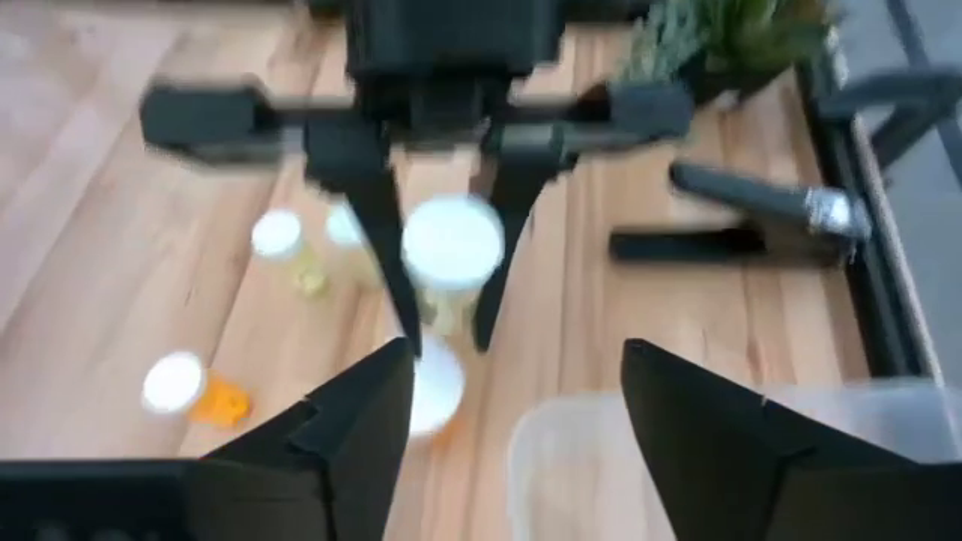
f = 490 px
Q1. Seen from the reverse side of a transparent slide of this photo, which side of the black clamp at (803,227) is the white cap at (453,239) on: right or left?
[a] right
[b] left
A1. a

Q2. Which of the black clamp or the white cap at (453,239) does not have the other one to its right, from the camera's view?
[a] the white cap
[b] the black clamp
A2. b

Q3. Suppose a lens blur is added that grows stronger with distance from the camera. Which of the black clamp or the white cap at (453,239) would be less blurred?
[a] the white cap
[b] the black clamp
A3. a

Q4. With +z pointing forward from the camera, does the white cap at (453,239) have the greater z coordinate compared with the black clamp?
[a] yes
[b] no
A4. b

